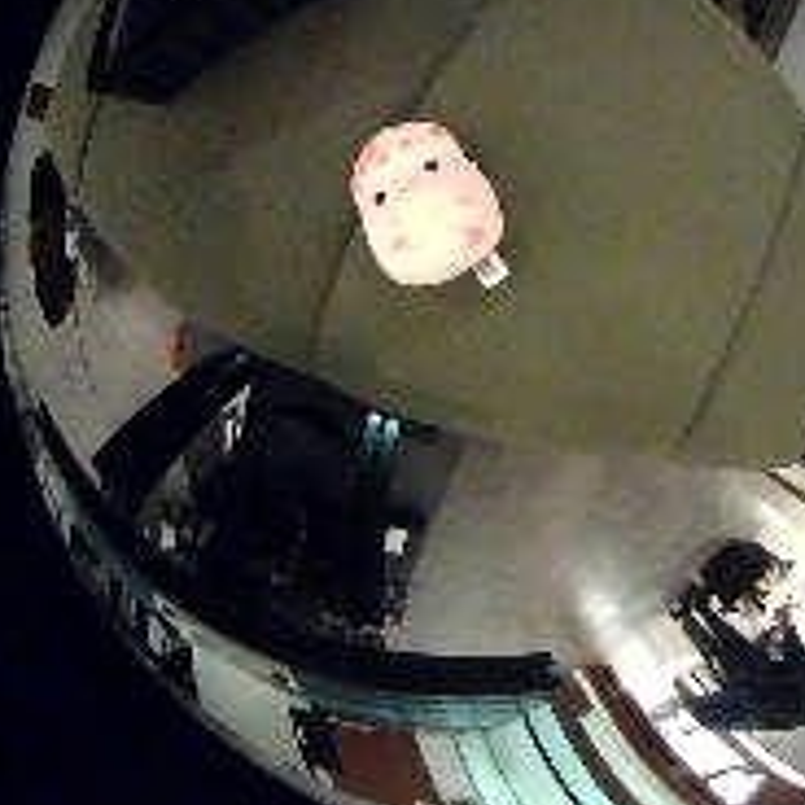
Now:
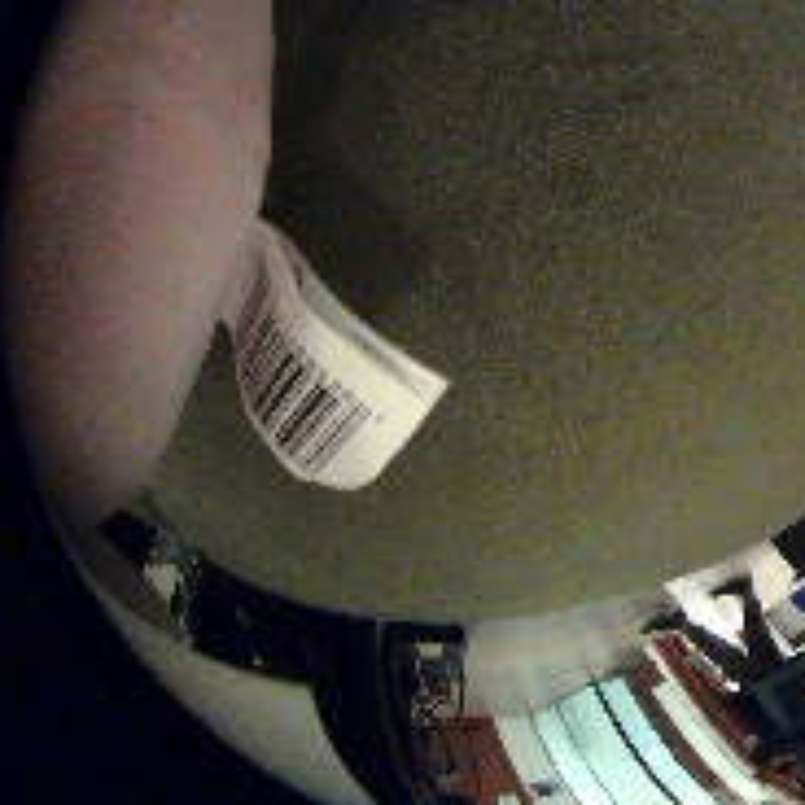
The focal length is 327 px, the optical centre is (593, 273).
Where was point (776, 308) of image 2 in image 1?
[598, 282]
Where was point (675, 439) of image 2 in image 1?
[560, 319]
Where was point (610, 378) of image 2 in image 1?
[541, 287]
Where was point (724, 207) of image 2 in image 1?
[577, 248]
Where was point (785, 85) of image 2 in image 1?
[604, 215]
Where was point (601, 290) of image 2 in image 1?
[541, 263]
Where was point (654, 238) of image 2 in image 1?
[555, 253]
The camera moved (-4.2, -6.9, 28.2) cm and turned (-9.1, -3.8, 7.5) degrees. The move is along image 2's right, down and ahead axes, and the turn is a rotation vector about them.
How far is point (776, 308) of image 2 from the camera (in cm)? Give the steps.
Same point in image 1: (598, 282)
Lens distortion: too large to triangulate
Depth ≈ 11.9 cm
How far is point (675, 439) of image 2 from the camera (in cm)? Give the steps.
Same point in image 1: (560, 319)
Lens distortion: too large to triangulate
Depth ≈ 11.6 cm
